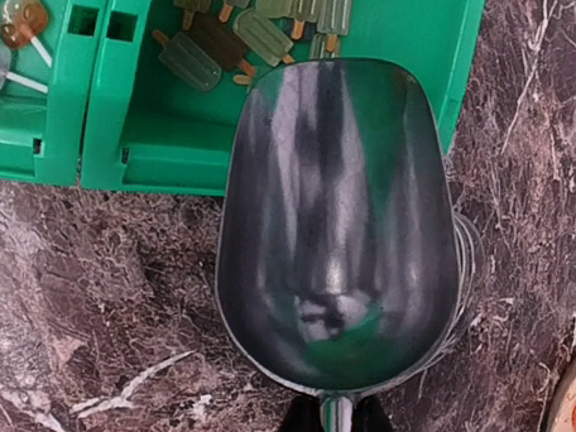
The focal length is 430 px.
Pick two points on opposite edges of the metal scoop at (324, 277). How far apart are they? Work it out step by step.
Actual span ~ 5.6 cm
Opposite edges: (218, 292), (458, 259)
Span in pixels = sqrt((458 - 218)**2 + (292 - 259)**2) = 242 px
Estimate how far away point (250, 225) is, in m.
0.096
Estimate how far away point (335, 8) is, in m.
0.188
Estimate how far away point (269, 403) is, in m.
0.229
